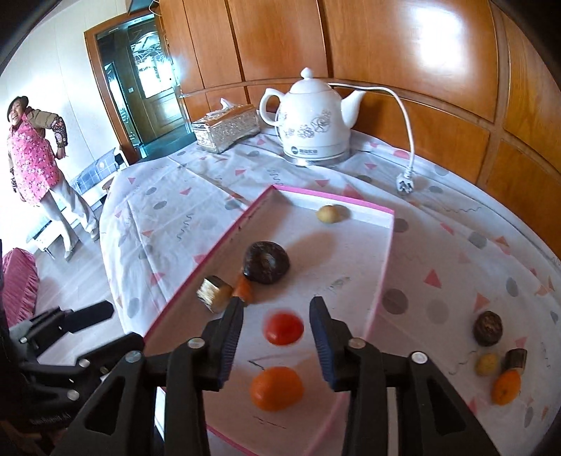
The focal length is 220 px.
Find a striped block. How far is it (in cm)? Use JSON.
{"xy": [214, 293], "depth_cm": 20.3}
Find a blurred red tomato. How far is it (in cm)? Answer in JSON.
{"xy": [284, 329], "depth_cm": 16.0}
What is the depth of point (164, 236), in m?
0.331
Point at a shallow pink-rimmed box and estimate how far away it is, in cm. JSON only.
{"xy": [210, 252], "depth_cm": 24.7}
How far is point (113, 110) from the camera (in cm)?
154.1
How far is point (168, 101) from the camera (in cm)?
310.0
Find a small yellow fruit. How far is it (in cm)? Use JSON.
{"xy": [329, 213], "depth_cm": 27.2}
